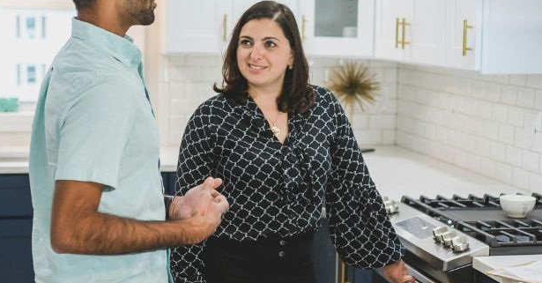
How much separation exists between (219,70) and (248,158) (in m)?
2.37

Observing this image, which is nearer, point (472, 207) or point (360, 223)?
point (360, 223)

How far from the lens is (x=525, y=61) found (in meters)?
3.66

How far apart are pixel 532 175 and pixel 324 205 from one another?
1.19 metres

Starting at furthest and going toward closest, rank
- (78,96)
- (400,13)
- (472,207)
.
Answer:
(400,13) > (472,207) > (78,96)

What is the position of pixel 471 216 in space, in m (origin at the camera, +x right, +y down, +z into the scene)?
(0.68, 0.25, 3.41)

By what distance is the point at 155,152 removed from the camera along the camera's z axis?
2.03 metres

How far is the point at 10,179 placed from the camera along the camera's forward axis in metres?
4.37

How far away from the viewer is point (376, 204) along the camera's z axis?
3.00 metres

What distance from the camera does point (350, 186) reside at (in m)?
2.98

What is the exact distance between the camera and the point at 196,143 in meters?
2.78

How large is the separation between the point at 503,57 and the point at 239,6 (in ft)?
4.89

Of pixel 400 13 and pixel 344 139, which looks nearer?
pixel 344 139

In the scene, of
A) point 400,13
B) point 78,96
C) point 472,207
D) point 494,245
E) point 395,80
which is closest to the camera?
point 78,96

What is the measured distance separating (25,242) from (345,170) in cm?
196

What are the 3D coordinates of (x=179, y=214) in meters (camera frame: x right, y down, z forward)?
(-0.18, 0.15, 2.03)

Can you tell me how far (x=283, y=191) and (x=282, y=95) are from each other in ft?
0.94

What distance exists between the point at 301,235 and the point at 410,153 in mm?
2291

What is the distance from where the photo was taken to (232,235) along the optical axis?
109 inches

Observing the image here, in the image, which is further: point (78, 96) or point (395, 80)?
point (395, 80)

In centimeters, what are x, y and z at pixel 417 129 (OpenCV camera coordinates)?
(73, -6, 507)

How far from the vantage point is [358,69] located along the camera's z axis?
519cm

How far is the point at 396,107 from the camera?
5305mm
